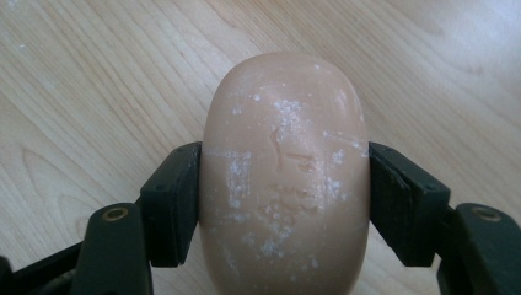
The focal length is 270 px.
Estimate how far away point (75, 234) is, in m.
0.132
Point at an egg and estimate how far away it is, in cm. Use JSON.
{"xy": [284, 172], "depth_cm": 7.7}
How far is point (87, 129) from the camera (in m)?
0.140
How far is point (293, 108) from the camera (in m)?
0.082
